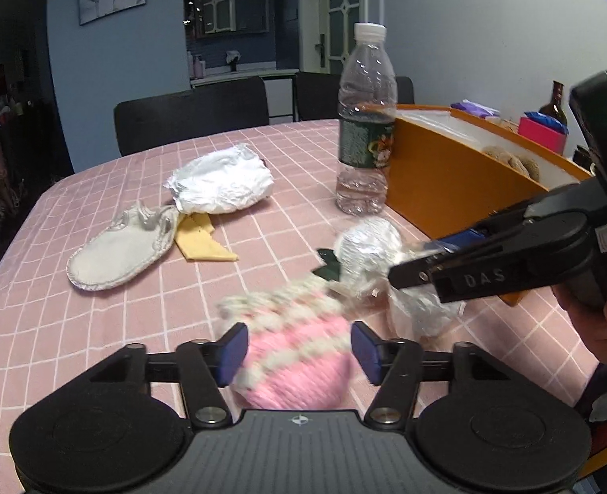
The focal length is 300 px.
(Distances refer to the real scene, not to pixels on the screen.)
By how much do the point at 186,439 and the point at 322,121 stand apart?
0.802m

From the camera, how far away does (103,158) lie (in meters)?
1.650

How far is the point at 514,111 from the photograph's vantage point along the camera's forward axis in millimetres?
699

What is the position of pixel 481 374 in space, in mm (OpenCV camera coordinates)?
(58, 41, 77)

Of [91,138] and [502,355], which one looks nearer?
[502,355]

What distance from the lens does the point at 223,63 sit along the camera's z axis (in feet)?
6.918

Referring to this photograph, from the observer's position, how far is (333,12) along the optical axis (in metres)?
1.519

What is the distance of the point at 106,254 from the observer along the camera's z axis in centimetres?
30.6

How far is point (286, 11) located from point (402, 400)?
2597 mm

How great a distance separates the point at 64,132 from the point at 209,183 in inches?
77.94

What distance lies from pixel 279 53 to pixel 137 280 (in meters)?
2.551

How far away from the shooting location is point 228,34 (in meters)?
1.981

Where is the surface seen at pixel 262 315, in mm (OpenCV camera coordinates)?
(-27, 45, 191)

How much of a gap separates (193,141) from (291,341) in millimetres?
625

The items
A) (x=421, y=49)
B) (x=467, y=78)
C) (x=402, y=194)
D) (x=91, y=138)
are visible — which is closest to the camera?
(x=402, y=194)

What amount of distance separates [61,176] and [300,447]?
12.368 feet

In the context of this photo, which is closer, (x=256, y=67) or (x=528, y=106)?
(x=528, y=106)

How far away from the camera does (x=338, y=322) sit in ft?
0.646

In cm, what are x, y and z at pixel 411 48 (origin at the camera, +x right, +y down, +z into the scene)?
(45.8, -84.8, 100.3)

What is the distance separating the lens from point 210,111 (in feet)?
2.292

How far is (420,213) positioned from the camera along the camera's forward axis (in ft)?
1.094

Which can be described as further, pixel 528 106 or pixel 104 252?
pixel 528 106

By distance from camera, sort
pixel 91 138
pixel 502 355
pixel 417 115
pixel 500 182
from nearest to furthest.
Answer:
pixel 502 355 < pixel 500 182 < pixel 417 115 < pixel 91 138
